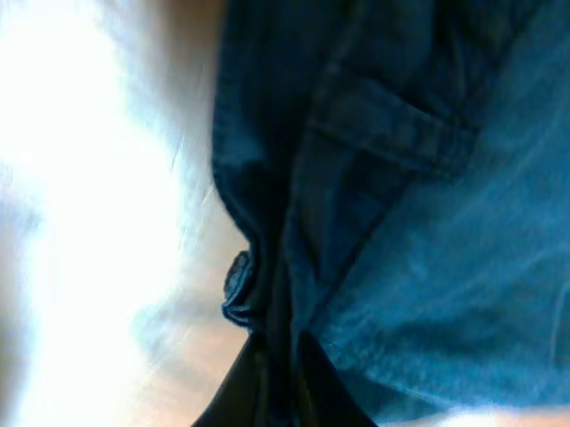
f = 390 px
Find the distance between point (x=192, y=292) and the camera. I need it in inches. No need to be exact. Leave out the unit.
6
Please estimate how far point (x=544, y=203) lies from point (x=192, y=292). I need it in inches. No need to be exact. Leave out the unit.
5
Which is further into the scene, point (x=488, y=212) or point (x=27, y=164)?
point (x=488, y=212)
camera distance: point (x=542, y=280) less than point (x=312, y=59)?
Nope.
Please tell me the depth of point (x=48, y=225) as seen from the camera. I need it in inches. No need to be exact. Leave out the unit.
4
